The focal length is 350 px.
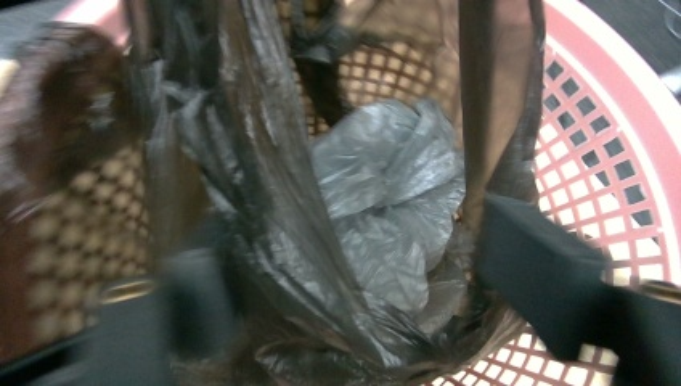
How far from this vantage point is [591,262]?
6.3cm

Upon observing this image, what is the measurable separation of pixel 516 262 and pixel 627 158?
129mm

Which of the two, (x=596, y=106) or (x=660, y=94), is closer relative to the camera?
(x=660, y=94)

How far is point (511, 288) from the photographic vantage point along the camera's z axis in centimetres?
8.0

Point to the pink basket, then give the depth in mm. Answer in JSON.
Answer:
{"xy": [611, 145], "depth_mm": 168}

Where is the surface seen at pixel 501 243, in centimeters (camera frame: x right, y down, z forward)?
(3.9, 1.2, 8.4)

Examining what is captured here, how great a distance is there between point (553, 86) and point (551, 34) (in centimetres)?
2.7

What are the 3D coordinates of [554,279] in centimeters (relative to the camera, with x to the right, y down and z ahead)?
(4.2, 1.7, 6.7)

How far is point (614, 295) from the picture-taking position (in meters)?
0.062

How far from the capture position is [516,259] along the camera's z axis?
0.078m

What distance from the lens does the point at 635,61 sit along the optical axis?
15.2 cm

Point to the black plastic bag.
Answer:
(265,185)

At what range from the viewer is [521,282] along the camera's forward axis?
0.077 meters

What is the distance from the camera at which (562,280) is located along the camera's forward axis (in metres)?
0.066

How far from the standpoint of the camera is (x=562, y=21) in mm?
164
